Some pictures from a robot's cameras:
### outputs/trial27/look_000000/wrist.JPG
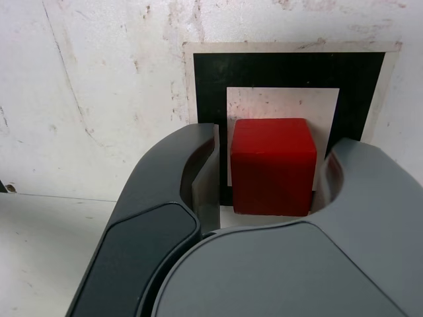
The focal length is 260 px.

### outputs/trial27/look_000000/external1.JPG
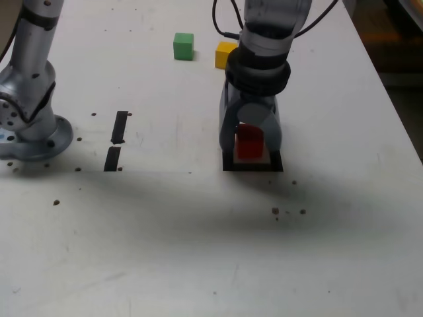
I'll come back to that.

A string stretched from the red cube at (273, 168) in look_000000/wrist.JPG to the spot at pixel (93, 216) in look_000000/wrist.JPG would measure seventeen centimetres.
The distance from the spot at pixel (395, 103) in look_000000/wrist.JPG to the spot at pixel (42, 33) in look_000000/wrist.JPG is twenty centimetres.
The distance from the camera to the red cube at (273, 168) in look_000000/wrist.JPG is twelve centimetres.
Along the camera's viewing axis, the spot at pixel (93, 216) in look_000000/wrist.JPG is twenty-two centimetres out.
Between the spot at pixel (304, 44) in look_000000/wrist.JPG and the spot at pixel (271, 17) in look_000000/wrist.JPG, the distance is two centimetres.
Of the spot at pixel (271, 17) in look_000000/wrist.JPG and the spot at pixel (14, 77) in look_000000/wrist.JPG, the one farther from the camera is the spot at pixel (14, 77) in look_000000/wrist.JPG.
